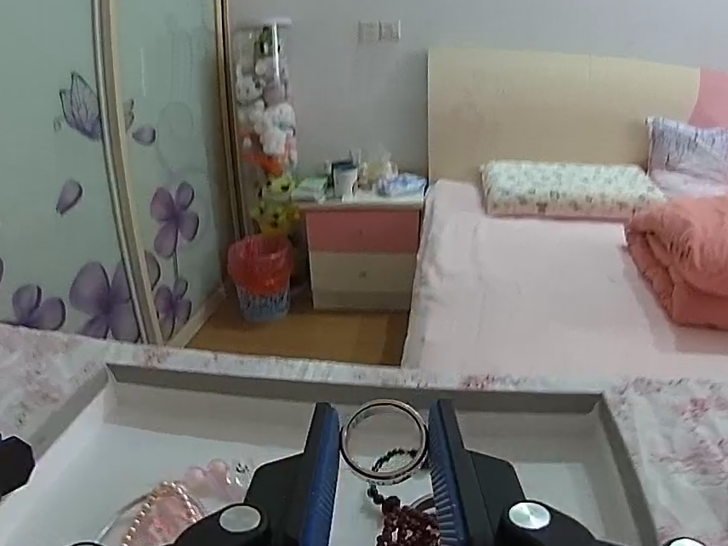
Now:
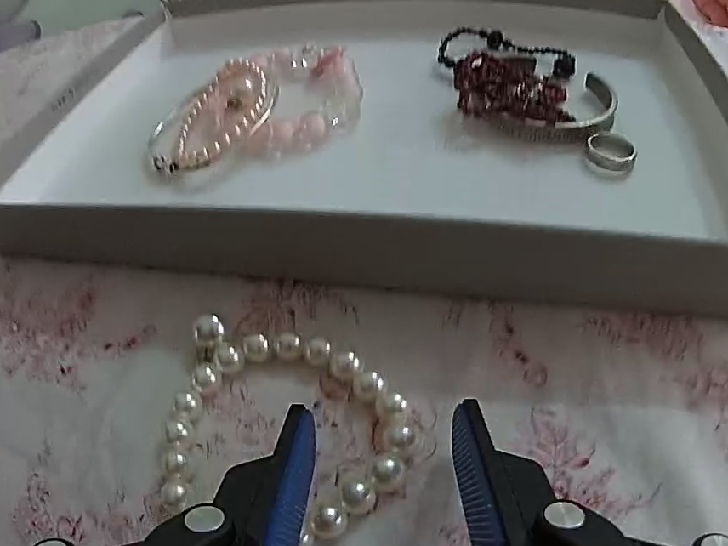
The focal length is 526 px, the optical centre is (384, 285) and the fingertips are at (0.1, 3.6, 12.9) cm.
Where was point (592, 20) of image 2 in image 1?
[523, 422]
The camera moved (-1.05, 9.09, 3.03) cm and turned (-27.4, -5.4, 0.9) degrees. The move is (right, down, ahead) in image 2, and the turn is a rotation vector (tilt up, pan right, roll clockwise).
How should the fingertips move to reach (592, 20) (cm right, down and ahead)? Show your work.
In image 1: (523, 422)
Lens distortion: too large to triangulate
Depth by eye ≈ 26.0 cm
Right of the camera ≈ 12.1 cm
Down from the camera ≈ -15.4 cm
From the fingertips = (right, down, depth) − fingertips = (12.1, -15.4, 26.0) − (0.1, 3.6, 12.9) = (12.0, -19.0, 13.1) cm
Would the fingertips close on that exact spot? no
